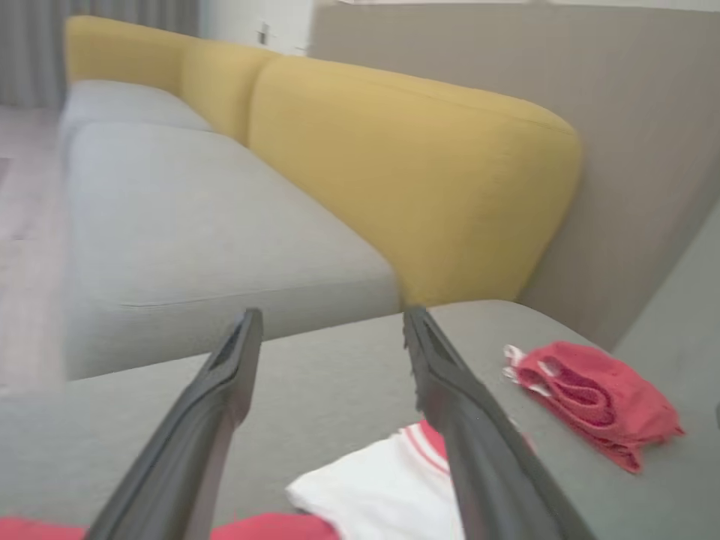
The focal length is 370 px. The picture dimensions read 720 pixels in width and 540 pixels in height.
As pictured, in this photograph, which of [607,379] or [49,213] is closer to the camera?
[607,379]

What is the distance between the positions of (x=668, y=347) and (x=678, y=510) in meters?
0.745

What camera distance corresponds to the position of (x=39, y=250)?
1043 mm

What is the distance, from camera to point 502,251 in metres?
0.761

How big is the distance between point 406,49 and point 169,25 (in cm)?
273.7

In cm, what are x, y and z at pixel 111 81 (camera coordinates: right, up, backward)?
(-140.6, 107.5, -197.4)

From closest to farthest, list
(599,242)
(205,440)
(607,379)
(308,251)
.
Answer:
(205,440) → (607,379) → (308,251) → (599,242)

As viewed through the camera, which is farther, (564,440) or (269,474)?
(564,440)

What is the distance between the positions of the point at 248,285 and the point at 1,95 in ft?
11.031

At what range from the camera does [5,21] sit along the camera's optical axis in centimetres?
228.0

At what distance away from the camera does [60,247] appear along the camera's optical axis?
1082mm

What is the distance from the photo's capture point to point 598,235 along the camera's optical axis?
31.17 inches

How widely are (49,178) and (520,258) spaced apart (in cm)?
190.8

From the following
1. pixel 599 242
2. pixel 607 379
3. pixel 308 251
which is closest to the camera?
pixel 607 379

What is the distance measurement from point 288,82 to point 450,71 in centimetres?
51.2

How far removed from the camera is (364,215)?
0.892m

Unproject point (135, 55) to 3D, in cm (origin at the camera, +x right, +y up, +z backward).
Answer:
(-135.9, 130.5, -213.0)

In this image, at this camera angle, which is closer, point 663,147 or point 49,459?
point 49,459

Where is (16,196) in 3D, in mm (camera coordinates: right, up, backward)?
(-1341, 290, -1303)

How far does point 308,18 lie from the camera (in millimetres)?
1646

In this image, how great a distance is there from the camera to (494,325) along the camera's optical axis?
0.583 metres

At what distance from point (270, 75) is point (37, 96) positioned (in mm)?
2553

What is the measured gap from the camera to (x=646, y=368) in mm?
945
